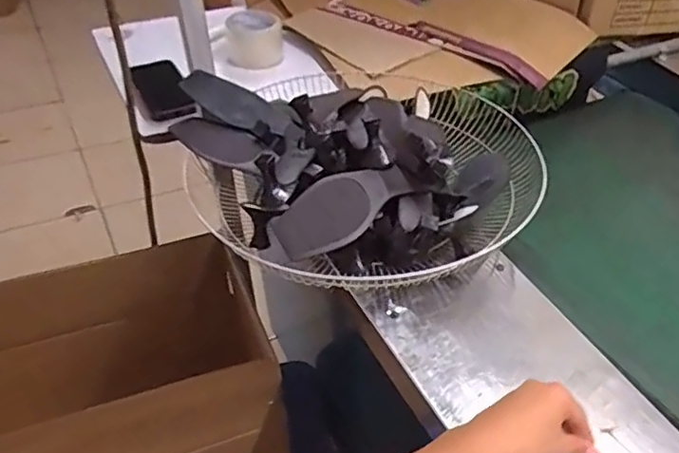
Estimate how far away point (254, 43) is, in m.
0.992
